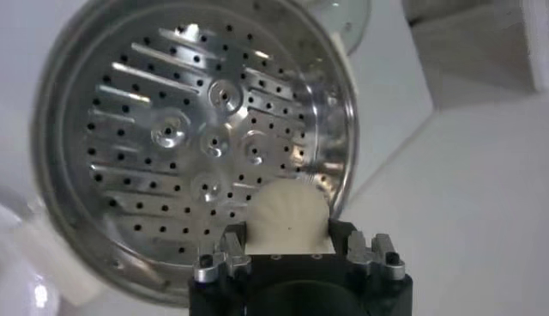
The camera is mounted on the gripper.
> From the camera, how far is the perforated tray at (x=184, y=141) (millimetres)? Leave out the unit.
300
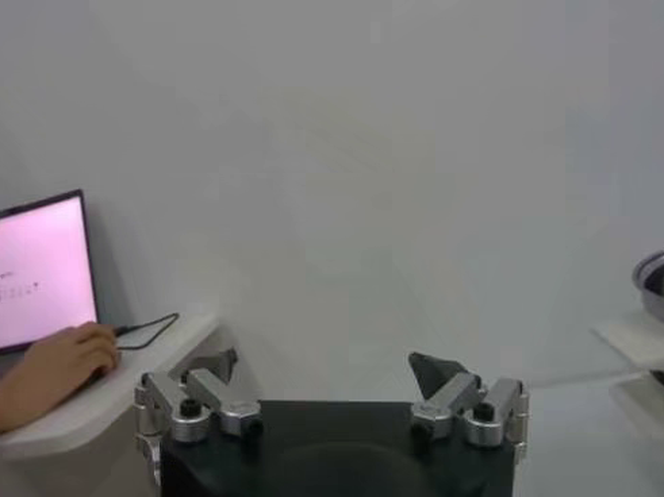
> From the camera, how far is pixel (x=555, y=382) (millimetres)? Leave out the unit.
655
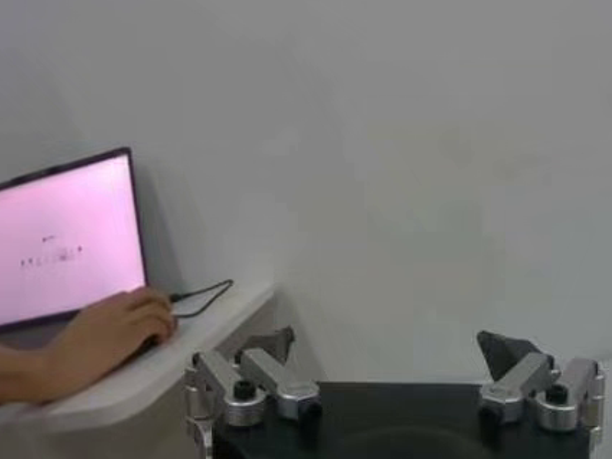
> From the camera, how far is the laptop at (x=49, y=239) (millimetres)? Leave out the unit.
800
